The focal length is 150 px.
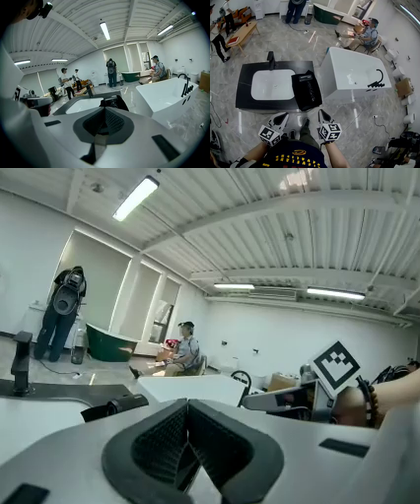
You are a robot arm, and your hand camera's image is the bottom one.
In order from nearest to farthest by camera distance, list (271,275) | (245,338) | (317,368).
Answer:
1. (317,368)
2. (271,275)
3. (245,338)

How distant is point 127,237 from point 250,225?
2707 millimetres

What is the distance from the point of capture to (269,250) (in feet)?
8.399

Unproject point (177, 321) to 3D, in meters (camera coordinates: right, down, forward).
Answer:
(-1.084, -0.504, 4.943)

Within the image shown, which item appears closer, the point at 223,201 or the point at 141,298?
the point at 223,201

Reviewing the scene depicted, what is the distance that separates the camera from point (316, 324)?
3893 mm

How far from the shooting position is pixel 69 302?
5.277ft

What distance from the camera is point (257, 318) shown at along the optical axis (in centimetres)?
483.9

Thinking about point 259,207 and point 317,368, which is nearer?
point 317,368

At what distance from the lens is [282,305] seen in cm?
415.7

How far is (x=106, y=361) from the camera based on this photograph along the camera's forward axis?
105.31 inches

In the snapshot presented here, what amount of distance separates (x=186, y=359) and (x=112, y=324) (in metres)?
2.261

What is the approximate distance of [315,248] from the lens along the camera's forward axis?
2.102 metres

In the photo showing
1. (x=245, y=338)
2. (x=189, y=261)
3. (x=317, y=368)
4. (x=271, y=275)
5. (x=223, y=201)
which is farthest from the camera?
(x=245, y=338)

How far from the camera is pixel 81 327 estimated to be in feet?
8.619

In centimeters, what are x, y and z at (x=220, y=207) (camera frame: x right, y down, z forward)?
(21.7, -188.9, 179.3)

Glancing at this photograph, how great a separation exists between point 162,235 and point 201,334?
388.5 cm

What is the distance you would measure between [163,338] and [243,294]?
3.081 meters

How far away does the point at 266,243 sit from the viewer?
2.370 meters

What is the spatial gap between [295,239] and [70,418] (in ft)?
10.341

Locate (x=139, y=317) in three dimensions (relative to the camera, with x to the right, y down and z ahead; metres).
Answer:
(-1.968, -0.523, 3.844)

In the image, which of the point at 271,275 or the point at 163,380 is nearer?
the point at 163,380

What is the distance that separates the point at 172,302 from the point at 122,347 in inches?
93.66
